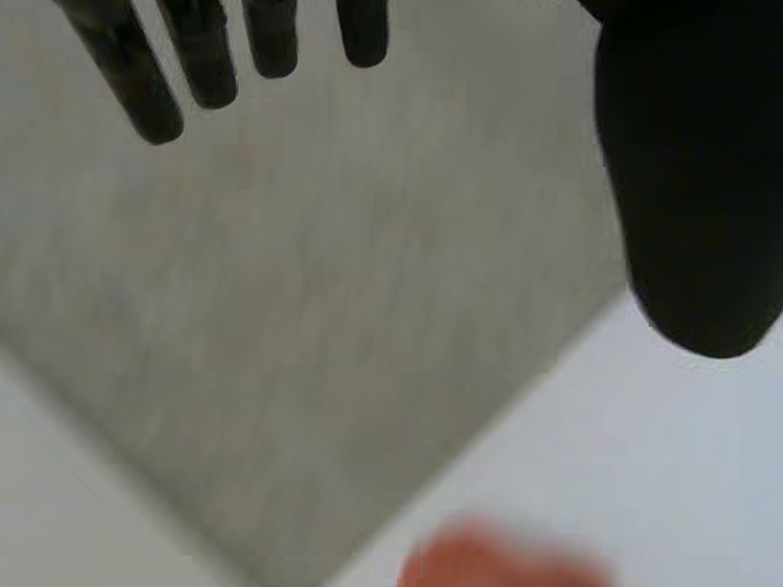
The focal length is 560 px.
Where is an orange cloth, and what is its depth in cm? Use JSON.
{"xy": [503, 572], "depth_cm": 33.7}
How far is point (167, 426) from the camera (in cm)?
58.3
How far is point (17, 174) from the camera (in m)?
0.547
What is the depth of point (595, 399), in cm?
49.9
